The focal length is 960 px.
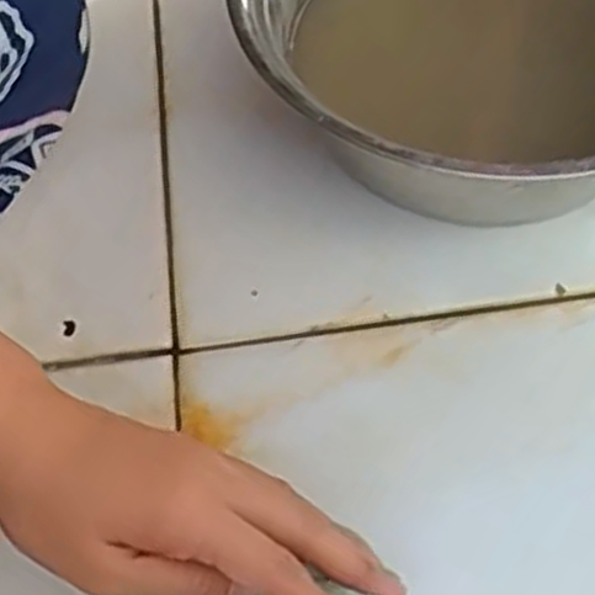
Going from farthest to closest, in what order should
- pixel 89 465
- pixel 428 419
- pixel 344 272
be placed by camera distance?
pixel 344 272
pixel 428 419
pixel 89 465

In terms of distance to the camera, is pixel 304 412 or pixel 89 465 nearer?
pixel 89 465

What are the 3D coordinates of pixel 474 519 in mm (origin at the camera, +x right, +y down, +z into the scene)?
(77, 96, 424)

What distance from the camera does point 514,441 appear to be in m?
0.440

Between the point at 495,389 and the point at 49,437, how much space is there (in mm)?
212

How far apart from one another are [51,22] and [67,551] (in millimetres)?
250

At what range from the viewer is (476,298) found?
1.570ft

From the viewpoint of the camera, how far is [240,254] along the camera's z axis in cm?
50.8

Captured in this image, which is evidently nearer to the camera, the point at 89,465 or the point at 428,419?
the point at 89,465

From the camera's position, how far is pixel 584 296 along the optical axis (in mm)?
476

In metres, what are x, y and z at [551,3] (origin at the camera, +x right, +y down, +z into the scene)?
(0.166, -0.192, 0.612)

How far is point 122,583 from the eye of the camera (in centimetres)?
35.1

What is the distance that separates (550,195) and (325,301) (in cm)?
12.2

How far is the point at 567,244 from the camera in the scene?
0.494m

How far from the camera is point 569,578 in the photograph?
0.414 m

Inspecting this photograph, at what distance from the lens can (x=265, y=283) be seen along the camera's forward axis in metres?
0.490

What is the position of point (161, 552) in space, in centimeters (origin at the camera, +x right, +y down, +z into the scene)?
(-4.7, 8.9, 34.5)

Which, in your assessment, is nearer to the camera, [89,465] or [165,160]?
[89,465]

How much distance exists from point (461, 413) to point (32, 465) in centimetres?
19.9

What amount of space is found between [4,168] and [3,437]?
0.193 meters

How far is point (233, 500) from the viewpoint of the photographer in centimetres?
35.5

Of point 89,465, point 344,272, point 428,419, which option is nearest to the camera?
point 89,465

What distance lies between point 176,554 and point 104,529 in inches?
1.06
